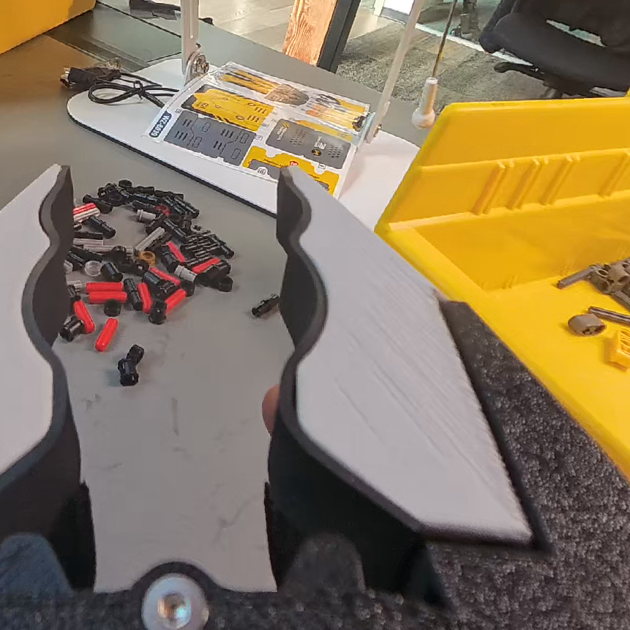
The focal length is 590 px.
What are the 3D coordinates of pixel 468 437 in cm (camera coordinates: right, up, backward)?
(1.7, -1.4, -8.0)

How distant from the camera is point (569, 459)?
3.17 inches

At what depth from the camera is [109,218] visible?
285 millimetres

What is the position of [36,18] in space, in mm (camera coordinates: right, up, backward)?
(-222, 238, -408)

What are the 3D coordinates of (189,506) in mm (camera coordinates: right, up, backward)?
(-42, -59, -194)

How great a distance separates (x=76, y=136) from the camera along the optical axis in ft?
1.09

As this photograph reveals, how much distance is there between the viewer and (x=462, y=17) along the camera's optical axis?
12.091 ft

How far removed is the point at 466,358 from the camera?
0.298 feet

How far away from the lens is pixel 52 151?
1.029 feet

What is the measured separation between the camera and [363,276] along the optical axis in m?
0.10

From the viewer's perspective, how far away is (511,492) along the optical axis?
2.97 inches

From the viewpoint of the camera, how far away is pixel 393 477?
0.242 feet
